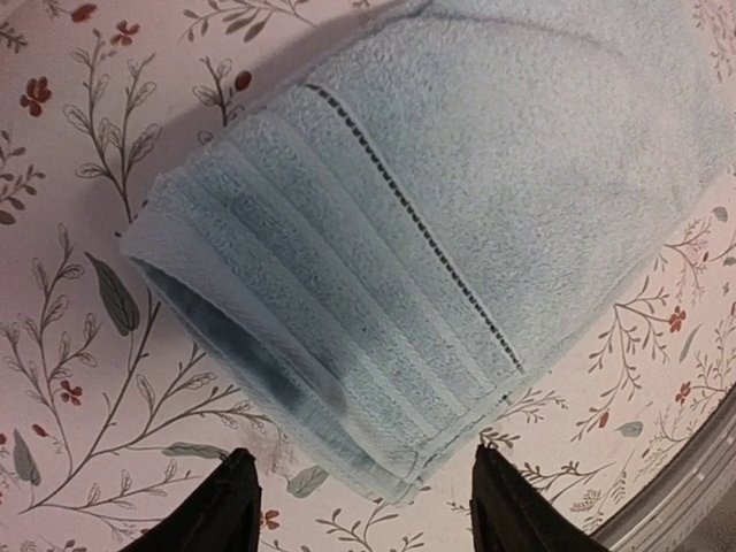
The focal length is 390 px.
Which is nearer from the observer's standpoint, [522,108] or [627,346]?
[522,108]

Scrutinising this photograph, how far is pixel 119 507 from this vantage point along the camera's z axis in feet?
0.45

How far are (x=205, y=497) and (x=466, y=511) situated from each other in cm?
15.7

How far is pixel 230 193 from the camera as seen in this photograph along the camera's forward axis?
0.10 meters

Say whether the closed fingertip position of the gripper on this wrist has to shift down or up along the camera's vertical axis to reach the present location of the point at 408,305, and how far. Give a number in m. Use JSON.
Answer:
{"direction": "up", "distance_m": 0.040}

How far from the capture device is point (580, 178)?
14.1 cm

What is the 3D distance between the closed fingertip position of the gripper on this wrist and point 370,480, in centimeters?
5.9

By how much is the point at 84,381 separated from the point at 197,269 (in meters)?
0.09

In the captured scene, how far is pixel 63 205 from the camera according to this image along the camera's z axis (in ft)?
0.39

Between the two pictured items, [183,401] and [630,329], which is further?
[630,329]

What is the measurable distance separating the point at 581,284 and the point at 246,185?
133 millimetres

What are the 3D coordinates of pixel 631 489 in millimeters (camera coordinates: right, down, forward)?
(189, 155, 203)

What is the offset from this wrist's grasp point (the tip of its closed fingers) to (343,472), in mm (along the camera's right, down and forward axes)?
(-9, 28, 49)

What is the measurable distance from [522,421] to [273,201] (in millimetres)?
151

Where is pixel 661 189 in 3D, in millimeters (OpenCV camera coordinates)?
(143, -39, 148)

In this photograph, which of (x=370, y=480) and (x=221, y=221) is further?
(x=370, y=480)

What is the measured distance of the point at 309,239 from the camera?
12.0cm

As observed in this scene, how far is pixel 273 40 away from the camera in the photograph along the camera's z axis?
0.13 m

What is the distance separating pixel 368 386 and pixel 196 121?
4.54 inches

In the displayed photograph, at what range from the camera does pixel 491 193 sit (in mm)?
134

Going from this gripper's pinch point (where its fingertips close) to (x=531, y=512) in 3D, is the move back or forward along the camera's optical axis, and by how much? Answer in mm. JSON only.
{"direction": "back", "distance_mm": 33}

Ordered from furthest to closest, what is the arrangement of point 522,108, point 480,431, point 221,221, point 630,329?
point 630,329 → point 480,431 → point 522,108 → point 221,221

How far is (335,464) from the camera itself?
0.14 metres

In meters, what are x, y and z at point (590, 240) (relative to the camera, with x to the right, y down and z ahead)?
(0.094, -0.012, 0.144)

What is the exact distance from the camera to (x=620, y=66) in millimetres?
134

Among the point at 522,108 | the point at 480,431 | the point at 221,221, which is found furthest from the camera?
the point at 480,431
